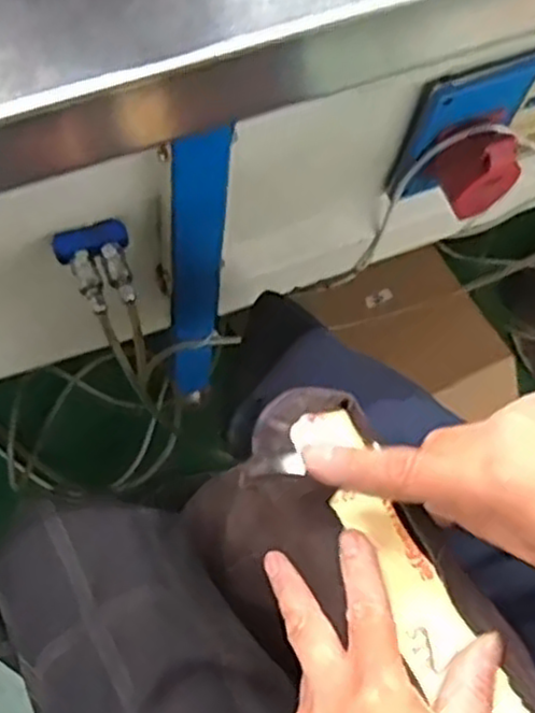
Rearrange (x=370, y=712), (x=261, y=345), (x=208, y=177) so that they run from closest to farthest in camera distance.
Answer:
(x=370, y=712) → (x=208, y=177) → (x=261, y=345)

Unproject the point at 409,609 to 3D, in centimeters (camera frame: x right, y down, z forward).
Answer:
(7.2, 12.9, 38.5)

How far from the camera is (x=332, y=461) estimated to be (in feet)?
1.18

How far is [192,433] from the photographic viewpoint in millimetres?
868

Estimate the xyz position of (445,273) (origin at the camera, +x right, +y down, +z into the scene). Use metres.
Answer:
(0.242, -0.104, 1.141)

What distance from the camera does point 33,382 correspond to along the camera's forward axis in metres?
1.01

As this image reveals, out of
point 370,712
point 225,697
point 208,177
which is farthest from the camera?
point 208,177

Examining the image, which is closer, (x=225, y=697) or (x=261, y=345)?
(x=225, y=697)

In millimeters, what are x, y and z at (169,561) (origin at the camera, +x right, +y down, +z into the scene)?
(-63, 132, 478)

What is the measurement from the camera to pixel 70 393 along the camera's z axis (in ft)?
3.37

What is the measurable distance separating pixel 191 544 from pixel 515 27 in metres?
0.37

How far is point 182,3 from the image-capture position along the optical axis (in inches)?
15.98

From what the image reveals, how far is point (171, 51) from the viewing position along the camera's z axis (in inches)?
15.39

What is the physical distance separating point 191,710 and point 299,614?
95 millimetres

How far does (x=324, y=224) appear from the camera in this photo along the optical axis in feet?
2.91

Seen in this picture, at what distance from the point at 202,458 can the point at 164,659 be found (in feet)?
1.34

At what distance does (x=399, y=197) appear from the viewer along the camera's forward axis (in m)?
0.89

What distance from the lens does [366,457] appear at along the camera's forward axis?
357 mm

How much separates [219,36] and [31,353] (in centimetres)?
49.3

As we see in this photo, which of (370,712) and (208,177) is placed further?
(208,177)

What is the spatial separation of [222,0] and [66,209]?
36.0cm

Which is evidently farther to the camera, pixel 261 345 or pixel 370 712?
pixel 261 345

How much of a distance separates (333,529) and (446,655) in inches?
3.31
